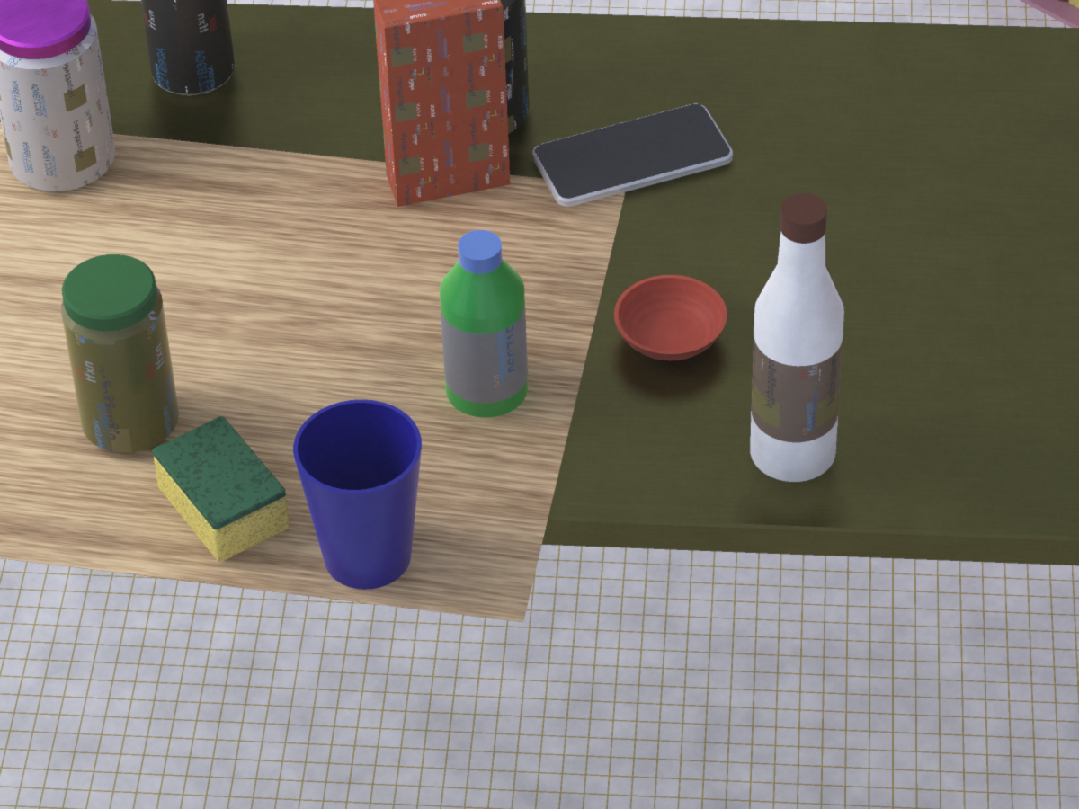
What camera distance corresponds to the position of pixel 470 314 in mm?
2298

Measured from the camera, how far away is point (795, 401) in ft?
7.42

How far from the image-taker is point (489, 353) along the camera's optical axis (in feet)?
7.62

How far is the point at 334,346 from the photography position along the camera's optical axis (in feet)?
7.95

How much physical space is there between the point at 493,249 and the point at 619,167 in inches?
10.96

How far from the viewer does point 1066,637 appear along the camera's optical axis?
11.023 feet

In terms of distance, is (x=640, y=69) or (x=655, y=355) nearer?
(x=655, y=355)

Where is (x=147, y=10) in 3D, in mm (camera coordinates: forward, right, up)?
(2569, -302, 304)

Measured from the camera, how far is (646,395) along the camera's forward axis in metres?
2.38

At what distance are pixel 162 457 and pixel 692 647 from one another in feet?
3.82

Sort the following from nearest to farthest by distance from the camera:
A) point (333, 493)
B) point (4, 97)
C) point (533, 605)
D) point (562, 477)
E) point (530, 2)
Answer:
1. point (333, 493)
2. point (562, 477)
3. point (4, 97)
4. point (533, 605)
5. point (530, 2)

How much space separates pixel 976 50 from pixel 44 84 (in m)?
0.73

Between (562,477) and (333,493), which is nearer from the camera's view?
(333,493)

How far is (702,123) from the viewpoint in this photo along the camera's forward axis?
2569 millimetres

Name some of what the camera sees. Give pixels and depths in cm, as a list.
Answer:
- jar (119,353): 227.4 cm
- cup (361,488): 227.6 cm

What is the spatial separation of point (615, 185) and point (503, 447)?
0.28 meters

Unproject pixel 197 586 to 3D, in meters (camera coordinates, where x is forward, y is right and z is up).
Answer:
(3.434, -0.352, -0.188)

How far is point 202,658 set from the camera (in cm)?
336.8
